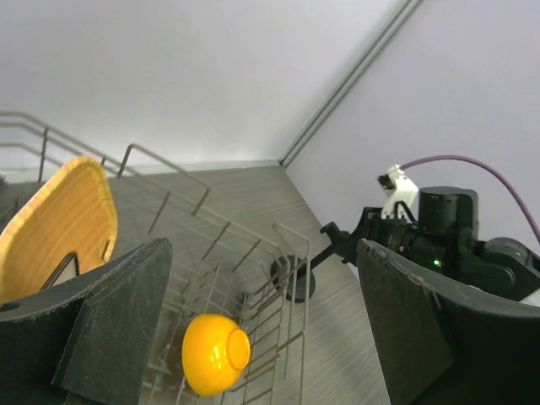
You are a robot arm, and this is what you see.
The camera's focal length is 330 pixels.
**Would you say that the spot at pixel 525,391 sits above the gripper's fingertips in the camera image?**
No.

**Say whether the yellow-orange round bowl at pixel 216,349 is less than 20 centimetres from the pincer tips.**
no

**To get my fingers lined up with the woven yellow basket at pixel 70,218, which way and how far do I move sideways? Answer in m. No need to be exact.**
Just about 0.25 metres left.

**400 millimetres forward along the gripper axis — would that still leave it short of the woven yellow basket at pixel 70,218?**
no

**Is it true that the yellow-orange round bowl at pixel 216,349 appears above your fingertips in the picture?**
No.

